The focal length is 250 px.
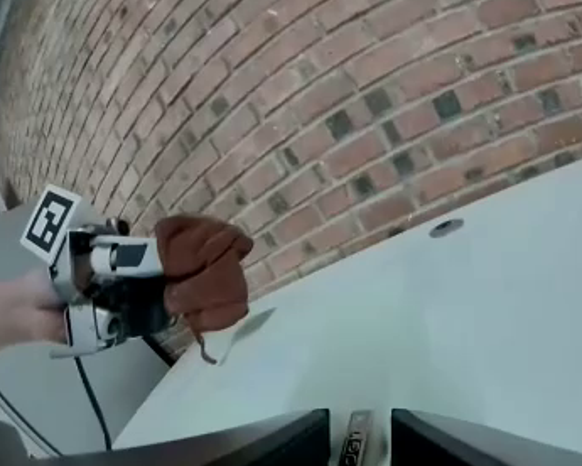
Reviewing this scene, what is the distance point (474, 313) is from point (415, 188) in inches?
12.28

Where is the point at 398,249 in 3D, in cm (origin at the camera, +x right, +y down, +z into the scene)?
(17.9, 2.3, 40.0)

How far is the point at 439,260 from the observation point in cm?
28.7

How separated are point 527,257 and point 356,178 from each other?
1.100 feet

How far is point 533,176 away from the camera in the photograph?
1.089 ft

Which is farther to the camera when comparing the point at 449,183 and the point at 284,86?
the point at 284,86

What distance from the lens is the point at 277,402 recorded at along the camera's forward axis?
0.814 feet

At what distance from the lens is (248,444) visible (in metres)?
0.062

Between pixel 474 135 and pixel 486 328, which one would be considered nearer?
pixel 486 328

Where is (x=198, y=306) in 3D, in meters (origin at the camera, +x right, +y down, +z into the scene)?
(-0.082, 0.060, 0.218)

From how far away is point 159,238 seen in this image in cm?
22.5

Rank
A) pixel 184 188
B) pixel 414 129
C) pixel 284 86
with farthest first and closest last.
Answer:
1. pixel 184 188
2. pixel 284 86
3. pixel 414 129

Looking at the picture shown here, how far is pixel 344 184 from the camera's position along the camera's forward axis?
490 mm

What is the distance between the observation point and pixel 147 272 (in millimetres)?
219

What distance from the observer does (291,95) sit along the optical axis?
473 millimetres

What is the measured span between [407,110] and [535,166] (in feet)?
0.835

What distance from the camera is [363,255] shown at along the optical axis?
0.473 metres

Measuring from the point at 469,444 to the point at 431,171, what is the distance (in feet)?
1.498

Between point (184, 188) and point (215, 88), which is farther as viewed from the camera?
point (184, 188)

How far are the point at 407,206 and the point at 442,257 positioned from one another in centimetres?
18.6

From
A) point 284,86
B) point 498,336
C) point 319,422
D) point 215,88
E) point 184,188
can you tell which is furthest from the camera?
point 184,188

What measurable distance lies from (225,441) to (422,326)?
0.681ft

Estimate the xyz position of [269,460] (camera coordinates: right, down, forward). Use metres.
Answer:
(-0.010, 0.063, 0.056)
